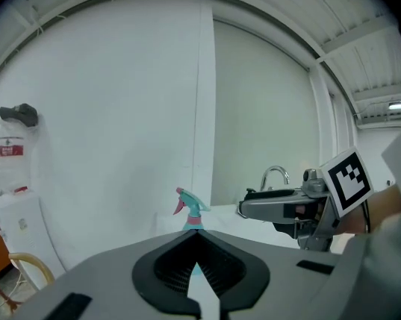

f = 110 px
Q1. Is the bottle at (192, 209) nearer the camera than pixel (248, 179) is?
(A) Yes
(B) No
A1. A

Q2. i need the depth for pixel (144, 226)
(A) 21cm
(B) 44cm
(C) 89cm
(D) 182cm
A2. B

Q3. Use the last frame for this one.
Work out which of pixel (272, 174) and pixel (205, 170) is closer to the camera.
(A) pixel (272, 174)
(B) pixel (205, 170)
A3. B

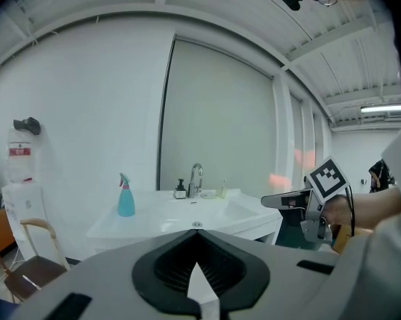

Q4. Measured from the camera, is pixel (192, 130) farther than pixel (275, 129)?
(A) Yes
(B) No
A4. B

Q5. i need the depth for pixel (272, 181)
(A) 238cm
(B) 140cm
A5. B

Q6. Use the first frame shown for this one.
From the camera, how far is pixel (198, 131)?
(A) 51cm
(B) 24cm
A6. A

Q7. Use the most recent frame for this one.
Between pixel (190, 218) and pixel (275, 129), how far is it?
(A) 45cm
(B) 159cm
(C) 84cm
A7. B

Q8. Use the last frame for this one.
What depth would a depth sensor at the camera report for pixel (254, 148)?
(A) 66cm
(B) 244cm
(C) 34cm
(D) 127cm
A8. D

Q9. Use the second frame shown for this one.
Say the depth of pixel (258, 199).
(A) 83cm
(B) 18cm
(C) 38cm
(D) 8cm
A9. A

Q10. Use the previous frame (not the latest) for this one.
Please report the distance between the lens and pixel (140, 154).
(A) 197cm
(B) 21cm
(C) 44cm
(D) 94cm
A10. C

